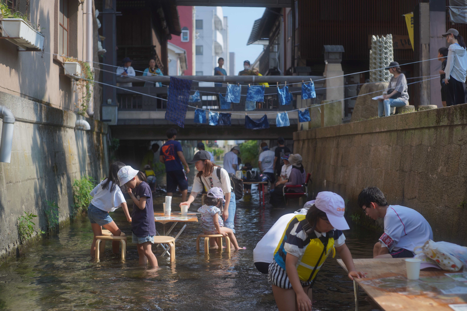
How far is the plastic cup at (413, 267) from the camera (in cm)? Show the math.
Opposite edges: (413, 258), (413, 279)
Actual span ≈ 14.2 cm
Apparent span = 279 - 258 = 21 px
Focal length ≈ 440 px
Depth = focal length × actual span / apparent span = 440 × 14.2 / 21 = 297.5 cm
